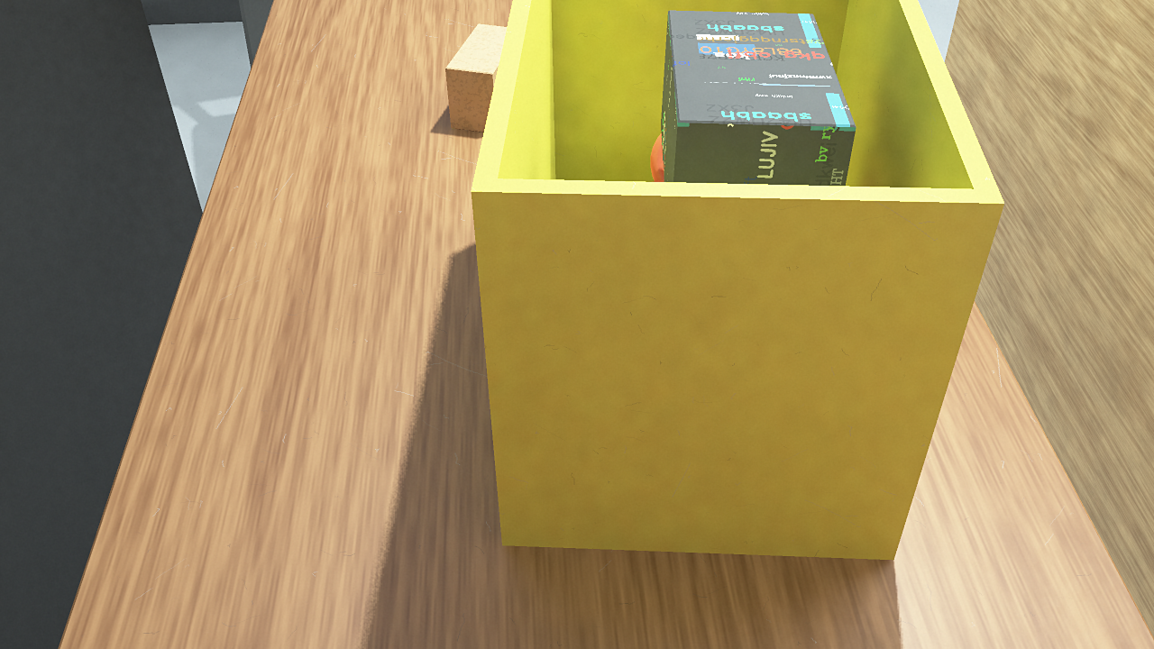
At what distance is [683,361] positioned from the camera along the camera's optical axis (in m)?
0.463

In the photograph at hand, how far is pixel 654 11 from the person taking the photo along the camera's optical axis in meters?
0.666

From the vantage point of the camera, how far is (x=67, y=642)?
515mm

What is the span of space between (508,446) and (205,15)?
8.143 ft

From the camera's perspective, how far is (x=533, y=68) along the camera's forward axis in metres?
0.555

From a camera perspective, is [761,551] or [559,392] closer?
[559,392]

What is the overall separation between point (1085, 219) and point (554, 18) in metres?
0.683

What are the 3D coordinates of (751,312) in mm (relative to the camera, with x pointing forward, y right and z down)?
(442, 72, -5)

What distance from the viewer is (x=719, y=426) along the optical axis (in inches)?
19.22

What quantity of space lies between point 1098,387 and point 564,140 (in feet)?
2.193

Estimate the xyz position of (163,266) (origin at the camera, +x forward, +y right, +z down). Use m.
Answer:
(1.338, -0.514, -0.072)

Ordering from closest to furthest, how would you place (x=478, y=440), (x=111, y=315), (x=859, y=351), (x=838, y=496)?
1. (x=859, y=351)
2. (x=838, y=496)
3. (x=478, y=440)
4. (x=111, y=315)

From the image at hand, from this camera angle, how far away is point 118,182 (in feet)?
3.945

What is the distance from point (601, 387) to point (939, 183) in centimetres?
16.8

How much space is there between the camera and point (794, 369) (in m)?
0.462

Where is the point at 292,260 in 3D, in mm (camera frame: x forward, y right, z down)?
(735, -195, -43)

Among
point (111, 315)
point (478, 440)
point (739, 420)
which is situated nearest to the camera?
point (739, 420)

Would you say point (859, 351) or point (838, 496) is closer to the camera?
point (859, 351)

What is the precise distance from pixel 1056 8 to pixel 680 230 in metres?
0.902

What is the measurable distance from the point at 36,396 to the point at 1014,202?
41.59 inches

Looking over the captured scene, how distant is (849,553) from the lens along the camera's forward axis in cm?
54.5

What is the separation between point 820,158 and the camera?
1.518 feet
